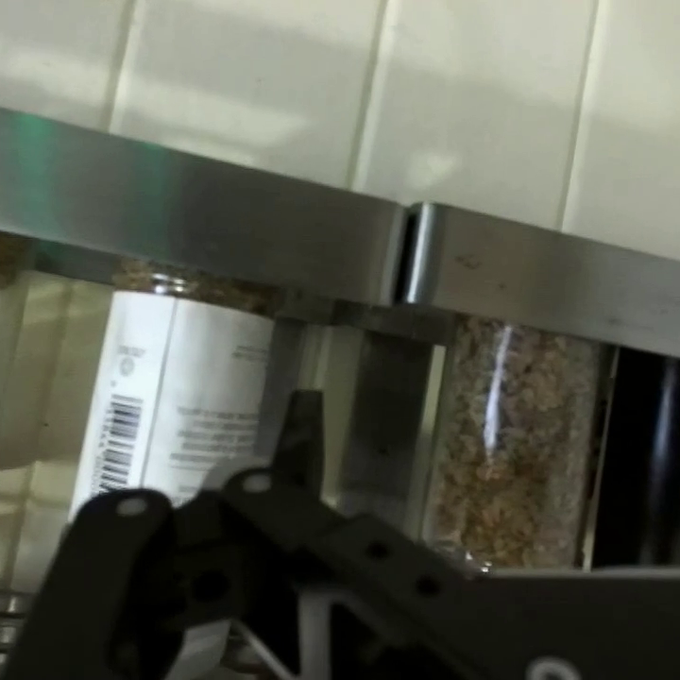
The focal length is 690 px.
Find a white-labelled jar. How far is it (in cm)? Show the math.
Position in the image: (174, 396)
Opposite edges: (96, 382), (258, 414)
Apparent size = √((258 - 96)² + (414 - 382)²) = 165 px
Actual size ≈ 3.9 cm
Distance = focal length · actual size / apparent size = 690 · 3.9 / 165 = 16.3 cm
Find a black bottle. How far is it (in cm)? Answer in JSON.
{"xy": [650, 454], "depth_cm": 21.1}
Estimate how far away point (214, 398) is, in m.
0.162
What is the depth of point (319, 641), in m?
0.098
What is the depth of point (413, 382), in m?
0.250
